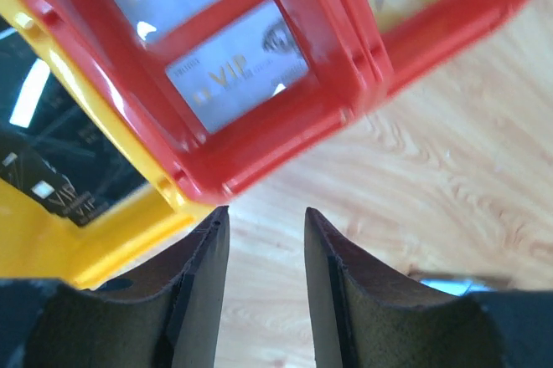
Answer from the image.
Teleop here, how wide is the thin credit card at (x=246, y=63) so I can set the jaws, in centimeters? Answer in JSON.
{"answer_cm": 5.5}
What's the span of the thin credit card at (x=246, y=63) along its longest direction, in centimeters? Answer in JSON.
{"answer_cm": 8.6}
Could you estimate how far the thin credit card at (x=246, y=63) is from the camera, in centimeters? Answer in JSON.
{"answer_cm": 24.9}
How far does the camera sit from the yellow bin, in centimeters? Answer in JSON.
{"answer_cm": 25.0}
